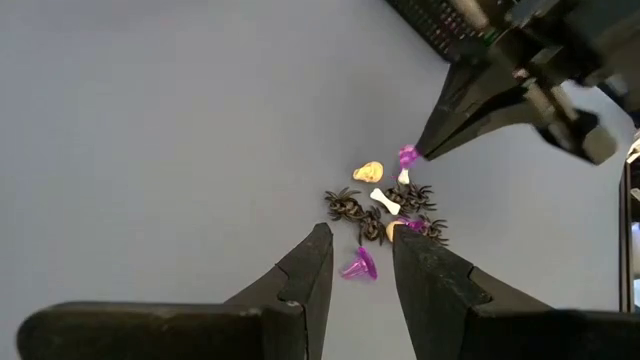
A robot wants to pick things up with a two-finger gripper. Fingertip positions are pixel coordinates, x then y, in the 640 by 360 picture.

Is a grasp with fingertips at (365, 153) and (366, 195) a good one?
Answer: Yes

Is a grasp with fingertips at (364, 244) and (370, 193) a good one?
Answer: No

